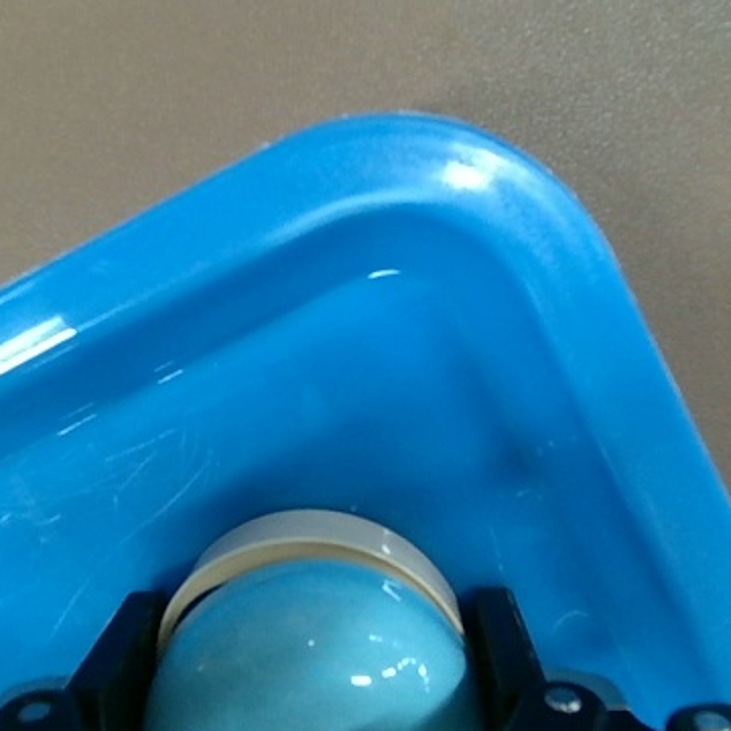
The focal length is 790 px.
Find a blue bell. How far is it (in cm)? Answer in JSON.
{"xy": [313, 689], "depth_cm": 11.6}
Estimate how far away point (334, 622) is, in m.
0.121
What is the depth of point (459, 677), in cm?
12.3
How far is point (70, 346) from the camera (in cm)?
11.7
